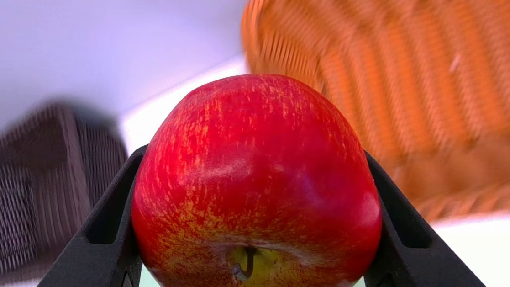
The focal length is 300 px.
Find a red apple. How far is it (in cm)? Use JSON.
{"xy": [257, 217], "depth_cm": 6.4}
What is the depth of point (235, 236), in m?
0.07
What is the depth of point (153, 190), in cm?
7.2
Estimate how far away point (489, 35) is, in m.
0.23
